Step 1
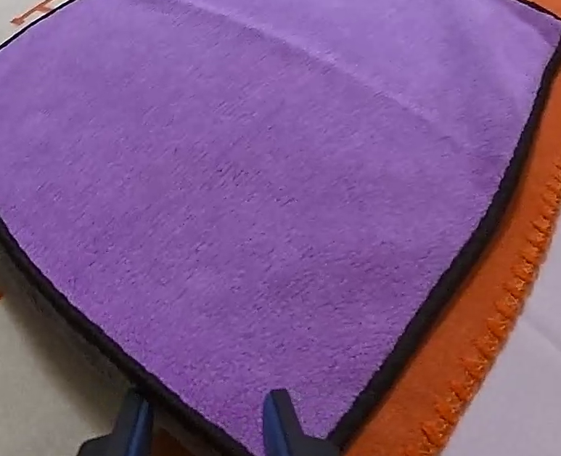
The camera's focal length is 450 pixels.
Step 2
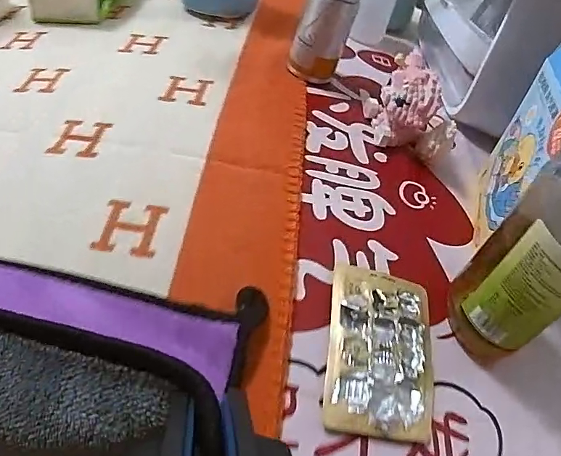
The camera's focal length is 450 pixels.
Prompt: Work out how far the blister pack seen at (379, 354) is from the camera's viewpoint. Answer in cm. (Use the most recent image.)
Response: Roughly 26.5 cm from the viewpoint.

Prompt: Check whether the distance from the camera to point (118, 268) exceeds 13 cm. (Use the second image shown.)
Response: Yes.

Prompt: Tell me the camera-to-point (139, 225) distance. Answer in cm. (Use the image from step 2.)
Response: 29.4 cm.

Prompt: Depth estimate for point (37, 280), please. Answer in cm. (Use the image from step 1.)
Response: Somewhere near 14.1 cm.

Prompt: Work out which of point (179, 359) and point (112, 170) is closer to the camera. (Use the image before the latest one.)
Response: I'd say point (179, 359).

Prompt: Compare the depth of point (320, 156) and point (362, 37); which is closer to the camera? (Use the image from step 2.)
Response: point (320, 156)

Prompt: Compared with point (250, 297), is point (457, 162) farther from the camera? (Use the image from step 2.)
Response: Yes.

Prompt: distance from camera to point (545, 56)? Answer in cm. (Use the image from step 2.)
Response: Maybe 36.0 cm.

